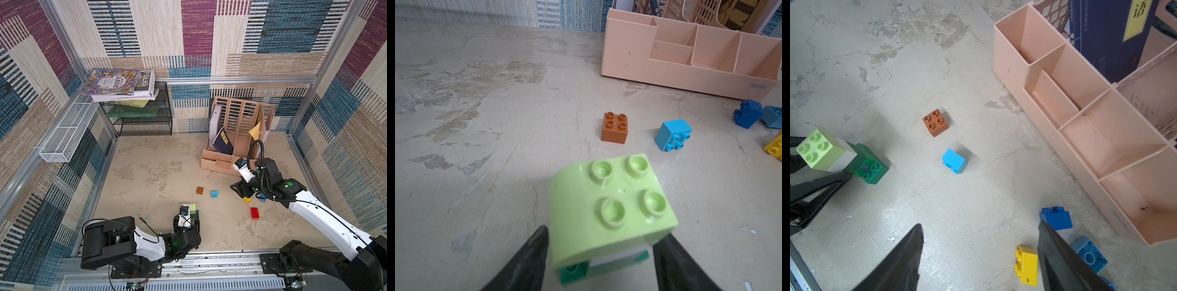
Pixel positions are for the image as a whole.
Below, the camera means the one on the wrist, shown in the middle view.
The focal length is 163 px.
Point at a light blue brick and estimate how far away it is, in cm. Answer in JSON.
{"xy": [673, 134], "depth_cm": 18.6}
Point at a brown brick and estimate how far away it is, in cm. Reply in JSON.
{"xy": [614, 127], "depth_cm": 19.3}
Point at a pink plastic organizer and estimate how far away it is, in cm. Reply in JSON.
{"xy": [680, 75], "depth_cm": 28.6}
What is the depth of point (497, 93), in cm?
23.9
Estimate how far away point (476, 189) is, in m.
0.146
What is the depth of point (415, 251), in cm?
11.2
